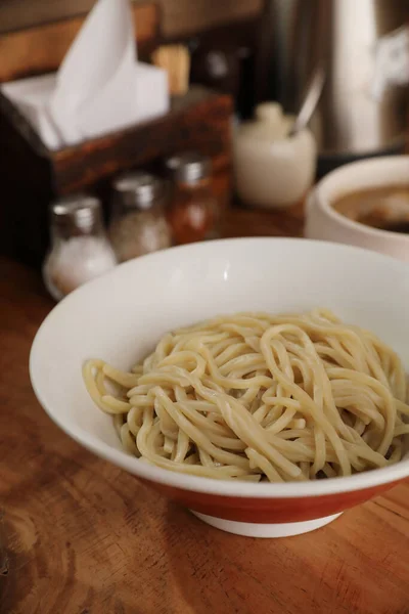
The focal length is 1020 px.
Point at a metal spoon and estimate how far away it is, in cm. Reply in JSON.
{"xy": [310, 100], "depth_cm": 97.4}
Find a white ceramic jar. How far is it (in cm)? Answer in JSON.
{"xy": [273, 160], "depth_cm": 95.1}
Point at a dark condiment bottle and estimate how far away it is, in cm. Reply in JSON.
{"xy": [192, 200], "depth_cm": 89.7}
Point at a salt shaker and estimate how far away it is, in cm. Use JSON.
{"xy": [76, 245], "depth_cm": 82.1}
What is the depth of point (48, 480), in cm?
68.2
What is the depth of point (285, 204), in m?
0.982
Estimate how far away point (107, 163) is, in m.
0.861
